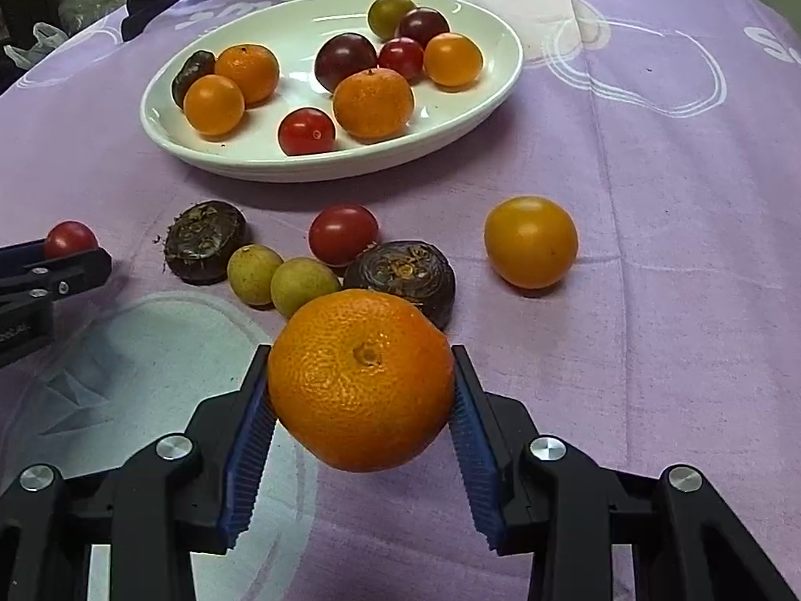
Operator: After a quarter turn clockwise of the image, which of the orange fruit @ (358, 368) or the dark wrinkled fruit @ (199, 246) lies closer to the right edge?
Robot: the dark wrinkled fruit
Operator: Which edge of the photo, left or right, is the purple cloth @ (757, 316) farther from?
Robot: left
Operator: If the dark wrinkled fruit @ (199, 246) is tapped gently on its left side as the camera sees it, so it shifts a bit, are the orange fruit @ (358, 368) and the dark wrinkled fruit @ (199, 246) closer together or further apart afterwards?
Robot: closer together
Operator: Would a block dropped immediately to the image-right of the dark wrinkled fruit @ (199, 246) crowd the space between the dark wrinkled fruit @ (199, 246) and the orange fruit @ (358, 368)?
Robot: yes
